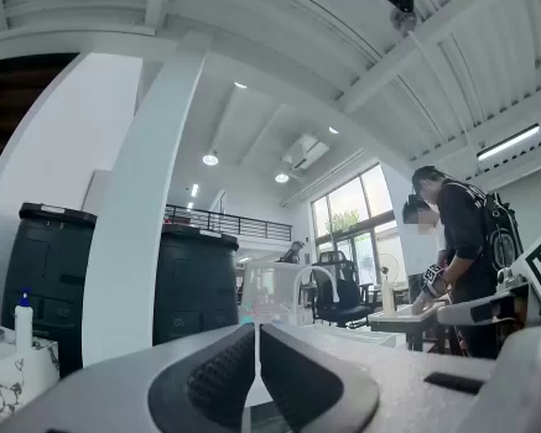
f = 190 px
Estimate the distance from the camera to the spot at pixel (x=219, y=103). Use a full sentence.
The image puts the spot at pixel (x=219, y=103) at a depth of 4.58 m.

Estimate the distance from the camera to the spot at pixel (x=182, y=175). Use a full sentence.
The image puts the spot at pixel (x=182, y=175) at a depth of 6.10 m.

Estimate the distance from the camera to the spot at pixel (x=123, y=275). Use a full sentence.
The image puts the spot at pixel (x=123, y=275) at a depth of 0.45 m.

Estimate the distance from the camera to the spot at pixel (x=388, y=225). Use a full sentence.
The image puts the spot at pixel (x=388, y=225) at a depth of 4.90 m.

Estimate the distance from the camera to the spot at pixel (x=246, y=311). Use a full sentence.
The image puts the spot at pixel (x=246, y=311) at a depth of 1.16 m.

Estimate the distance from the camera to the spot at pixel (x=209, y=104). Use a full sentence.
The image puts the spot at pixel (x=209, y=104) at a depth of 4.59 m.

